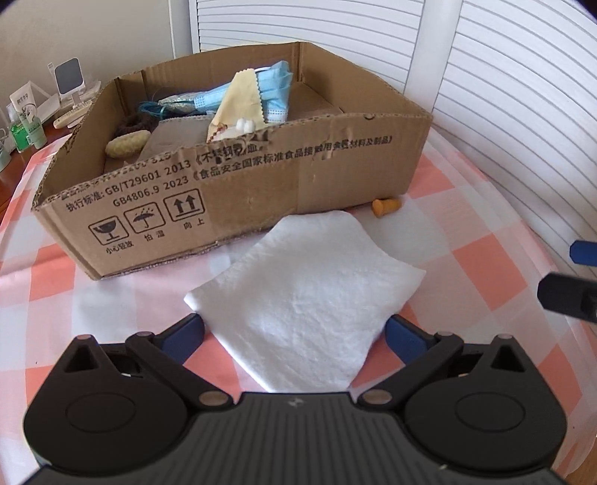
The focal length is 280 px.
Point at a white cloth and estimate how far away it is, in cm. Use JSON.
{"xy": [299, 310], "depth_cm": 13.8}
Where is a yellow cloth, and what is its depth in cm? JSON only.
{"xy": [241, 102], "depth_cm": 20.8}
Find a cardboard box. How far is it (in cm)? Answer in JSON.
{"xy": [351, 147], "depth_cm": 14.9}
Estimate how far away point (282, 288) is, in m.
0.143
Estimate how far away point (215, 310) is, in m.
0.131
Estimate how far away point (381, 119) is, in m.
0.139
